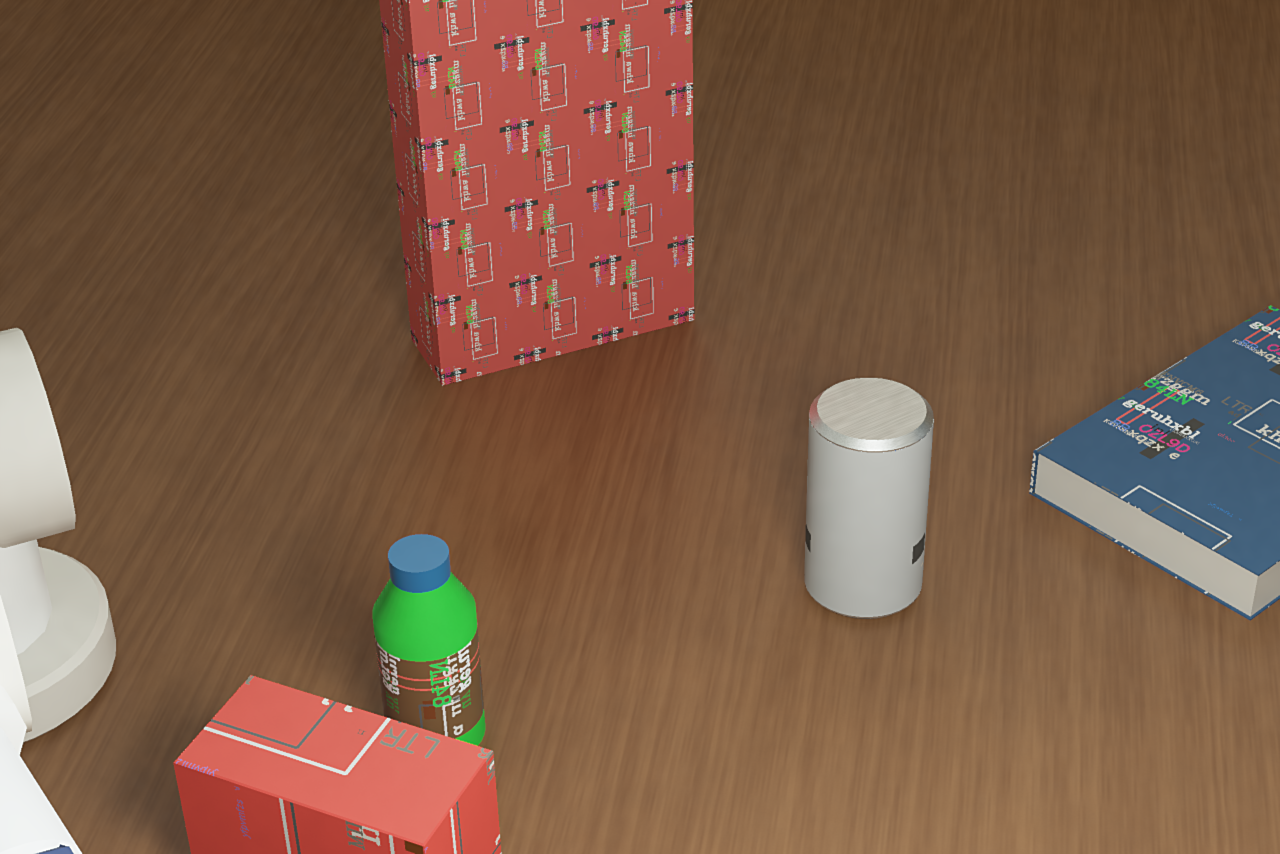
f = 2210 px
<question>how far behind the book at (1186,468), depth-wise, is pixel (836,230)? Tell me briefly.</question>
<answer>I'd say 1.0 ft.</answer>
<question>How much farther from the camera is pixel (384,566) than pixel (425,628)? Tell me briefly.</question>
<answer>0.6 ft farther.</answer>
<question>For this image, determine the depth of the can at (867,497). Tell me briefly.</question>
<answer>I'd say 3.8 ft.</answer>
